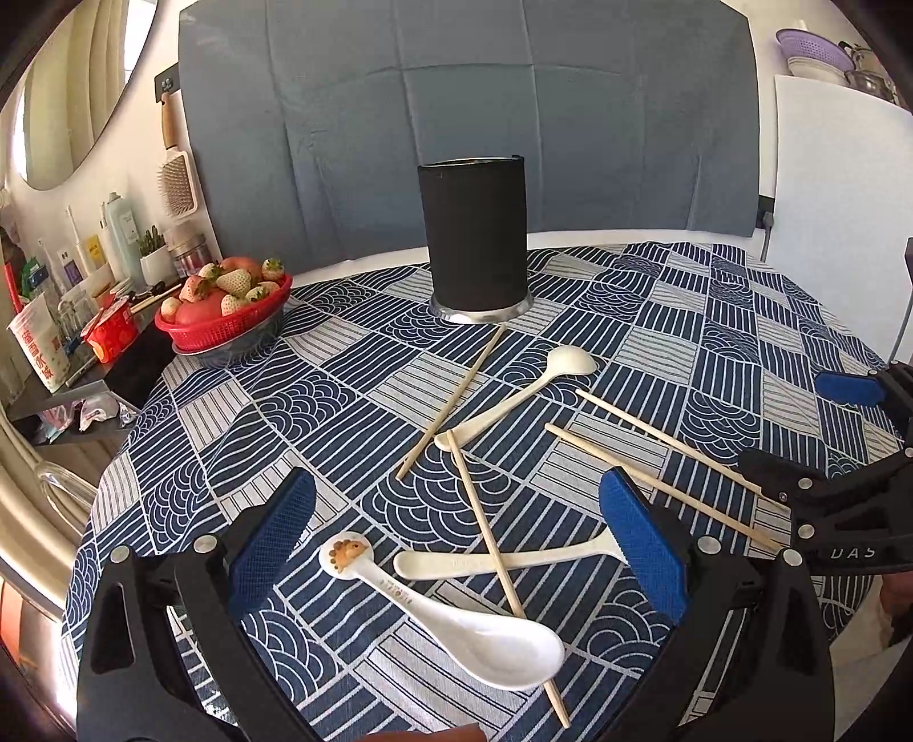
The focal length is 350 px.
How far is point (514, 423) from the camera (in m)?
0.240
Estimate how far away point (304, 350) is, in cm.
34.9
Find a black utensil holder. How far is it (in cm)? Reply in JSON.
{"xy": [472, 238], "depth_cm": 30.7}
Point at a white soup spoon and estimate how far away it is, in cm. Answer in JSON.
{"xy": [456, 616], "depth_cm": 13.3}
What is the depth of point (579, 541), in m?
0.164
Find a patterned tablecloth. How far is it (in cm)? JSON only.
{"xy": [712, 319], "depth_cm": 32.3}
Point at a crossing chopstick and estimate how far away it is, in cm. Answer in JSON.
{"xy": [500, 567], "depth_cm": 15.2}
